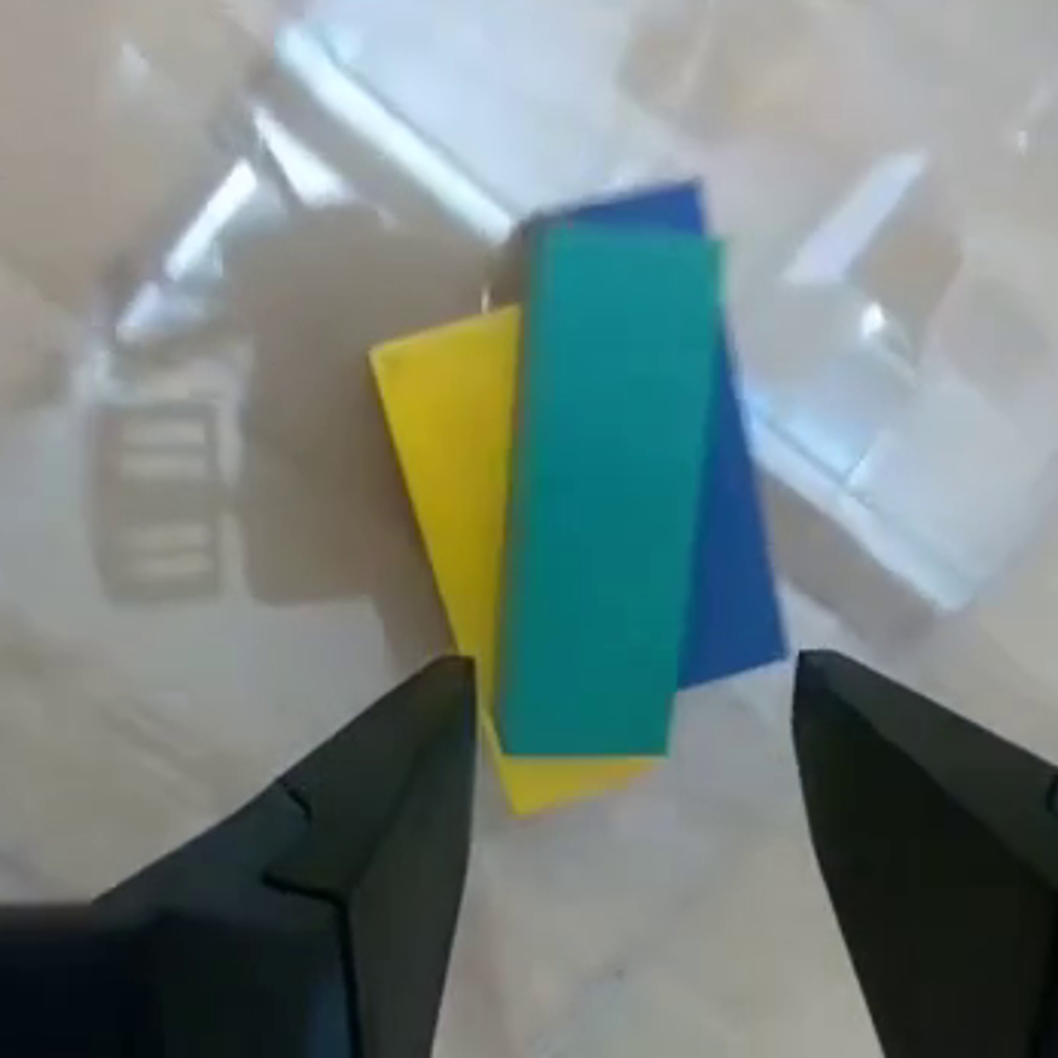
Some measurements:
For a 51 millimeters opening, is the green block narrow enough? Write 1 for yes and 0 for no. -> 1
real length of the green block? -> 76 millimeters
